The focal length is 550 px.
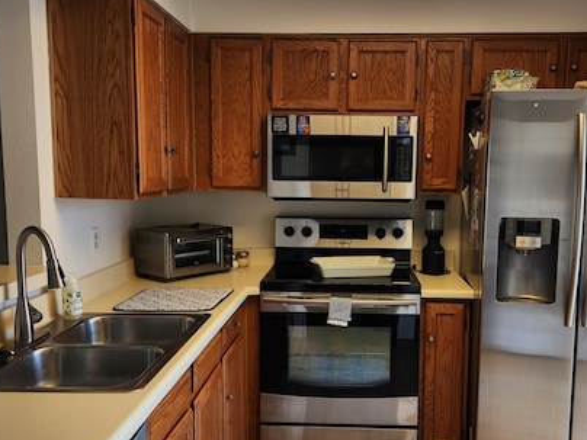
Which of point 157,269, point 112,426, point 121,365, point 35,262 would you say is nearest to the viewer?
point 112,426

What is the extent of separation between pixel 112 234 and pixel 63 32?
98 cm

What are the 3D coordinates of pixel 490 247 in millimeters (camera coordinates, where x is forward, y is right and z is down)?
(2359, 867, 122)

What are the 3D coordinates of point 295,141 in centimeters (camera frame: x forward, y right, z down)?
(288, 2, -40)

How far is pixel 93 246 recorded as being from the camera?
256 centimetres

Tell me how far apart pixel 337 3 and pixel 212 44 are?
2.28 ft

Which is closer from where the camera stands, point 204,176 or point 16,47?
point 16,47

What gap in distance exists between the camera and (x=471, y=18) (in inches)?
113

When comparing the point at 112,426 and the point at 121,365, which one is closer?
the point at 112,426

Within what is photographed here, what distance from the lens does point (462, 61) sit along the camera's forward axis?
2.85 m

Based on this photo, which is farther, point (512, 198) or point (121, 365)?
point (512, 198)

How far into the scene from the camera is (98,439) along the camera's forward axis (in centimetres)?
117

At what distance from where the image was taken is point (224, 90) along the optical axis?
9.89ft

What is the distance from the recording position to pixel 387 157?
281 centimetres

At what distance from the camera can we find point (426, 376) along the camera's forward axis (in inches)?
105

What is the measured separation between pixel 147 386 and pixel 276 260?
1.78m

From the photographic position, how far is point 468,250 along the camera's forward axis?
8.94ft

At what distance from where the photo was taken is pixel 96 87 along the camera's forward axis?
2224 millimetres

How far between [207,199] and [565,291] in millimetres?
2039

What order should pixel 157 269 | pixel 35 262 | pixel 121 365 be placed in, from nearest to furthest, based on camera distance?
1. pixel 121 365
2. pixel 35 262
3. pixel 157 269

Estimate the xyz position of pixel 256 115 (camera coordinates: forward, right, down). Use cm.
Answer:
(300, -19, -56)

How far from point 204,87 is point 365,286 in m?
1.37

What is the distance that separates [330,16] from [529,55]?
41.8 inches
